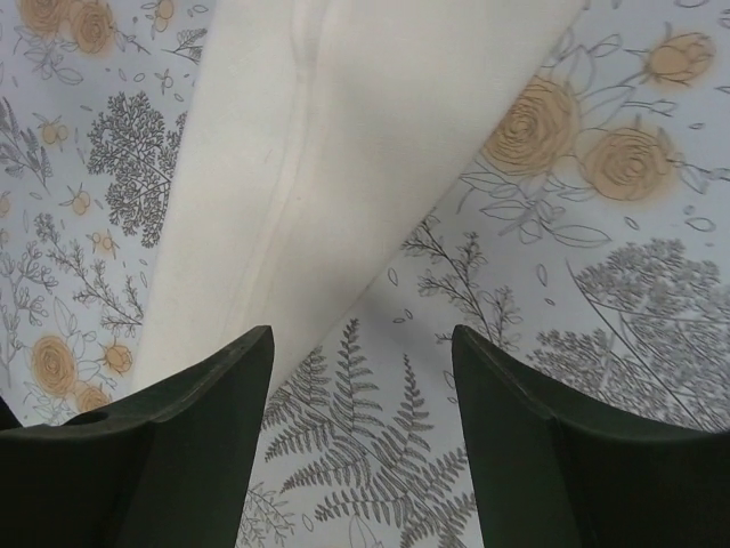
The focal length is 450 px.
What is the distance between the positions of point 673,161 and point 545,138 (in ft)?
0.149

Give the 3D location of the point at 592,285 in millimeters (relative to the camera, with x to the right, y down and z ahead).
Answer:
(89, 3, 175)

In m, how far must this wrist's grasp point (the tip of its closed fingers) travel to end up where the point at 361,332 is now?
0.060

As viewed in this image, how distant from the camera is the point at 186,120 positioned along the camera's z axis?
9.09 inches

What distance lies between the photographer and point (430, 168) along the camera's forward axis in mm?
191

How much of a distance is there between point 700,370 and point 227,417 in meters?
0.169

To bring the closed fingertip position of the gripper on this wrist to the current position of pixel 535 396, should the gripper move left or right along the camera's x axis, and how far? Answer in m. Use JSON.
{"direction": "right", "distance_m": 0.034}

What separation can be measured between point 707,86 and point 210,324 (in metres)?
0.237

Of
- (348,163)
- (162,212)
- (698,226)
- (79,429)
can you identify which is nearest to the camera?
(79,429)

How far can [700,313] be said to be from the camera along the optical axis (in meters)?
0.163

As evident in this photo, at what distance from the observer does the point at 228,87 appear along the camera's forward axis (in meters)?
0.221

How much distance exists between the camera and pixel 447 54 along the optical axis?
0.185 meters

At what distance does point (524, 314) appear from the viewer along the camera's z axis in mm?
184

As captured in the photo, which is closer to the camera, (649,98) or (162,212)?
(649,98)

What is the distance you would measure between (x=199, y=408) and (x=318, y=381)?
0.136 m

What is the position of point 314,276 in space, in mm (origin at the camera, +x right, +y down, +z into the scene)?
(-24, -1, 214)

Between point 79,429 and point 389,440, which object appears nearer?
point 79,429

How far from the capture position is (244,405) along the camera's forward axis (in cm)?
11.6

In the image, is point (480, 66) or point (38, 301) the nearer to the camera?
point (480, 66)

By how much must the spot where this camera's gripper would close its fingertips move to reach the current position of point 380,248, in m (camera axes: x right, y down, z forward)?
(0.008, -0.033, 0.053)

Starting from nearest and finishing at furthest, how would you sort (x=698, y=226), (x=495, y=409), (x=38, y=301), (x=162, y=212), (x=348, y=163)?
(x=495, y=409)
(x=698, y=226)
(x=348, y=163)
(x=162, y=212)
(x=38, y=301)

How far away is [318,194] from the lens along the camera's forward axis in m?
0.210

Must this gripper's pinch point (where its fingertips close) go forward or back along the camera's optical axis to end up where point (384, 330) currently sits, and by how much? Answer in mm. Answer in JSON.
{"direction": "forward", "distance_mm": 56}

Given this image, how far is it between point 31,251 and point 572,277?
0.310 metres

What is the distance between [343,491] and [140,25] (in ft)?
0.864

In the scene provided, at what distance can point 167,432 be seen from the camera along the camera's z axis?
72mm

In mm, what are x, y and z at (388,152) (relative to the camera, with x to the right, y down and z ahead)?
(10, -56, 197)
